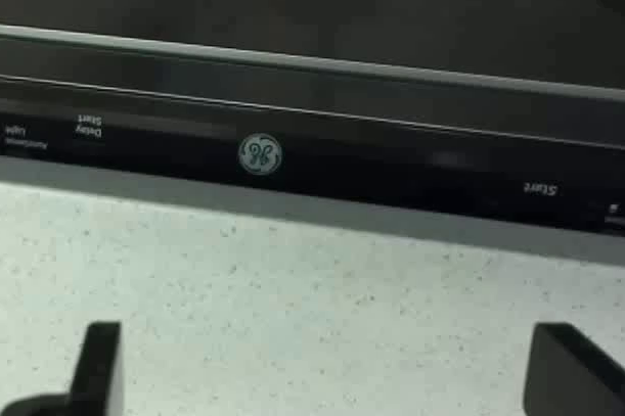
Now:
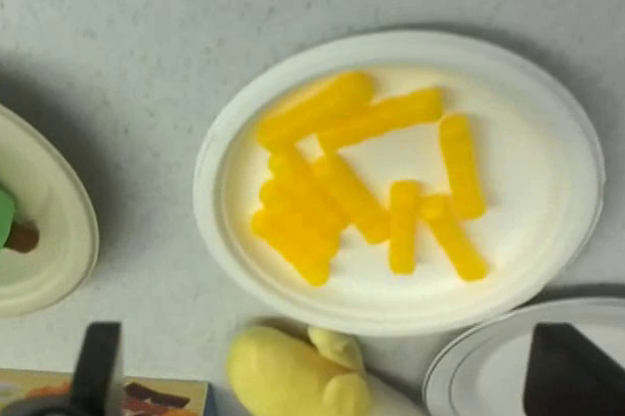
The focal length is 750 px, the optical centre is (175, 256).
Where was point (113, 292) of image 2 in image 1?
out of view
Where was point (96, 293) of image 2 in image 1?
out of view
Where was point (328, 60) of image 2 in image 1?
out of view
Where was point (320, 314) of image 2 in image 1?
out of view
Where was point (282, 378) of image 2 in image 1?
out of view
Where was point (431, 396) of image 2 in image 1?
out of view
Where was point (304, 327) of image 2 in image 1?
out of view
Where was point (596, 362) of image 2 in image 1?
on the gripper
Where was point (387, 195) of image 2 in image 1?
out of view
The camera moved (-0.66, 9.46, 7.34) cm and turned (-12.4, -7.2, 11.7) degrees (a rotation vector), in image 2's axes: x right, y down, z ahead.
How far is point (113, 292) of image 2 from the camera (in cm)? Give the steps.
Same point in image 1: out of view, so can't triangulate
Estimated depth ≈ 44.6 cm
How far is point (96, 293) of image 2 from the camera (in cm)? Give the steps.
Same point in image 1: out of view, so can't triangulate
Estimated depth ≈ 45.0 cm
